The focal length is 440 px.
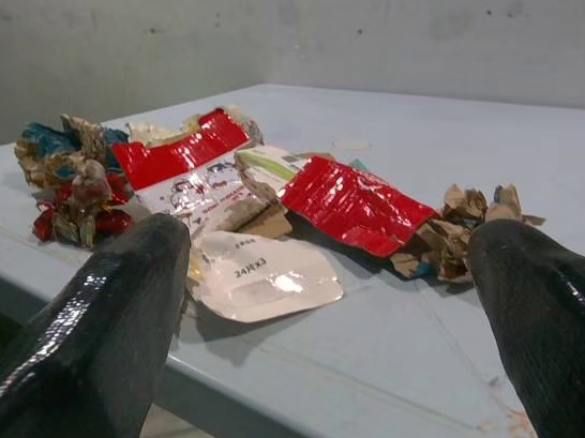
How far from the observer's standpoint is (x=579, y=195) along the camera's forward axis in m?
0.404

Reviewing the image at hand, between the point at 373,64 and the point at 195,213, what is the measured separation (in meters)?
0.686

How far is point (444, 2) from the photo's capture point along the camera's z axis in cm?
82.9

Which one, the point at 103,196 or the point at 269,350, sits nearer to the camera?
the point at 269,350

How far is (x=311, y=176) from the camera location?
0.339 metres

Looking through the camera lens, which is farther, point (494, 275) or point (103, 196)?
point (103, 196)

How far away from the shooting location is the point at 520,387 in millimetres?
82

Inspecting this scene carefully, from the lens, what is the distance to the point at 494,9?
81.9 cm

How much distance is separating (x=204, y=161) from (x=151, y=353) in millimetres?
307

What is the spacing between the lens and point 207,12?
991 millimetres

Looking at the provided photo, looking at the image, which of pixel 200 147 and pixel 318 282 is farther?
pixel 200 147

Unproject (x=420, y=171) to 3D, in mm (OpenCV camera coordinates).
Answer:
(136, -50, 458)

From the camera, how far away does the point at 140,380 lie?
7.3 centimetres

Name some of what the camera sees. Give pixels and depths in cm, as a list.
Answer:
- white paper scrap (266, 273): 26.2 cm
- red wrapper (350, 204): 31.3 cm

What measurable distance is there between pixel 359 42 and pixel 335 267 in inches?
28.29

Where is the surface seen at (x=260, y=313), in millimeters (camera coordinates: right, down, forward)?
(-18, 52, 239)

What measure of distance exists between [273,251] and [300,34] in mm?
766

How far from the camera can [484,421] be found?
0.609 feet
